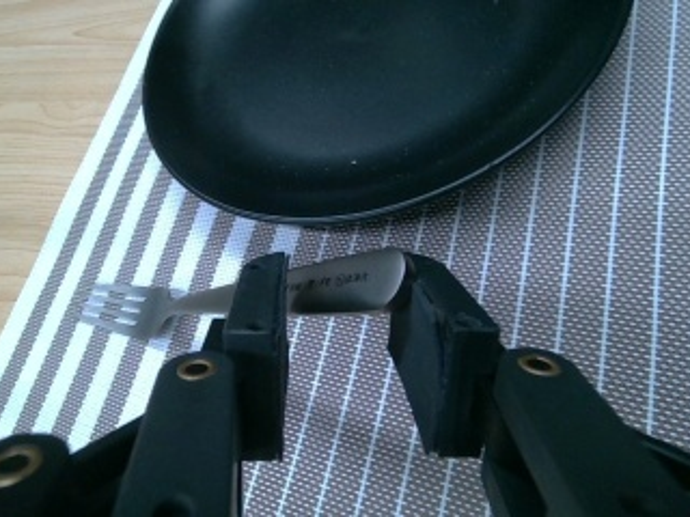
the silver metal fork located at column 169, row 309 / the striped grey-and-white placemat located at column 600, row 216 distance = 7 inches
shallower of the round black plate located at column 384, row 98 and the spot at column 59, row 147 = the round black plate located at column 384, row 98
lens-to-spot at column 100, row 220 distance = 9 inches
